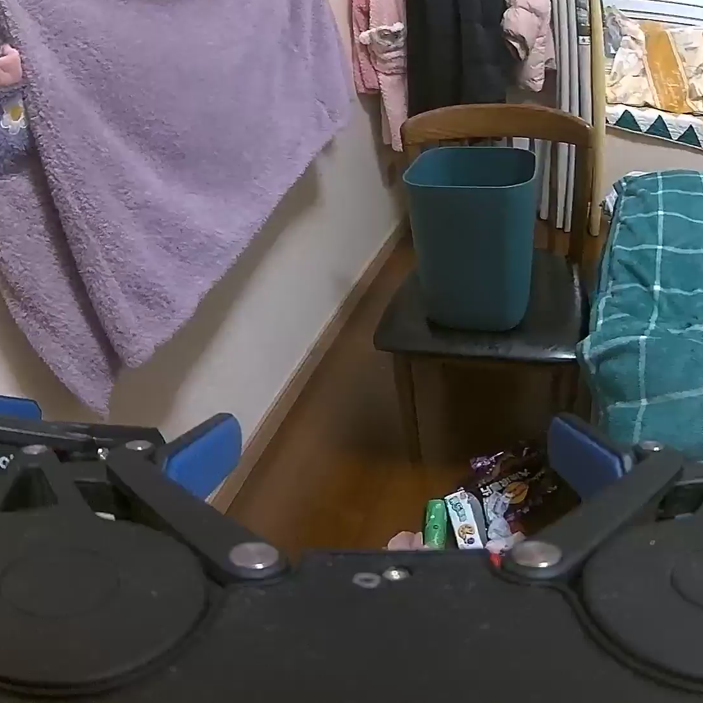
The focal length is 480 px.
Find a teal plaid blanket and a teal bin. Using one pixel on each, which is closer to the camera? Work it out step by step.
Teal plaid blanket: at (687, 368), depth ≈ 54.9 cm
Teal bin: at (470, 198), depth ≈ 71.0 cm
Comparison: 54.9 < 71.0
Closer: teal plaid blanket
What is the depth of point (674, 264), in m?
0.757
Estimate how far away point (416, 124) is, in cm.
102.5
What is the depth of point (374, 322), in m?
1.670
